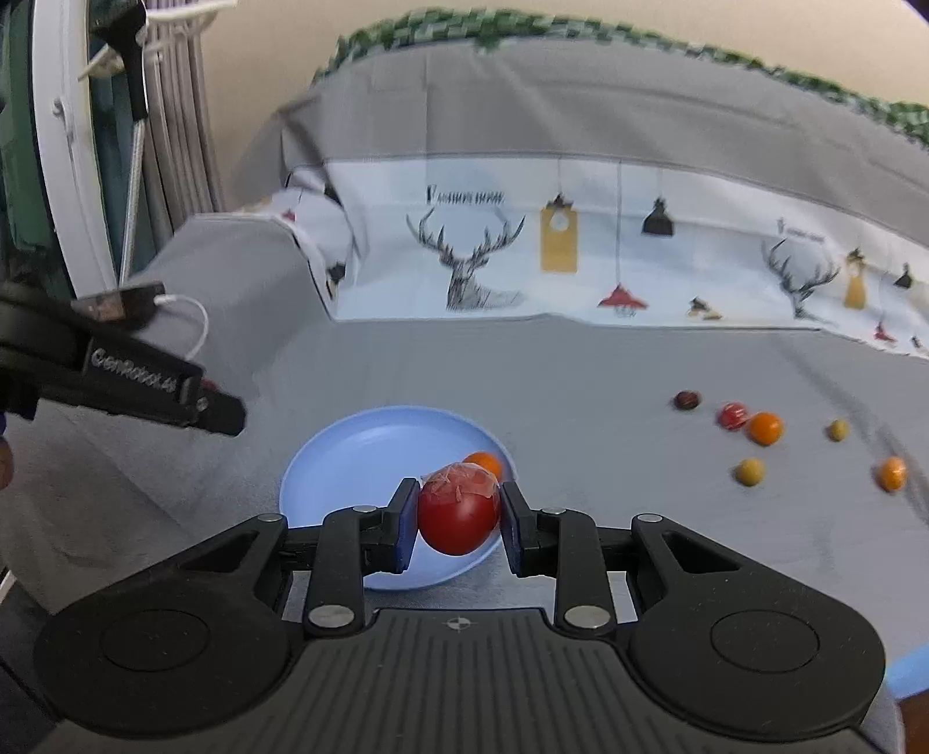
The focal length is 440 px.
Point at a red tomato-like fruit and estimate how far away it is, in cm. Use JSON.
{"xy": [459, 498], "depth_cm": 12.3}
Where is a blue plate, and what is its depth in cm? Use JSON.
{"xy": [356, 461], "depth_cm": 39.7}
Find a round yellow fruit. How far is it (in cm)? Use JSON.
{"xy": [749, 472], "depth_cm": 35.5}
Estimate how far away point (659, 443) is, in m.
0.416
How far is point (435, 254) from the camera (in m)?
0.695
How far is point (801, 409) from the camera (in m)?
0.431
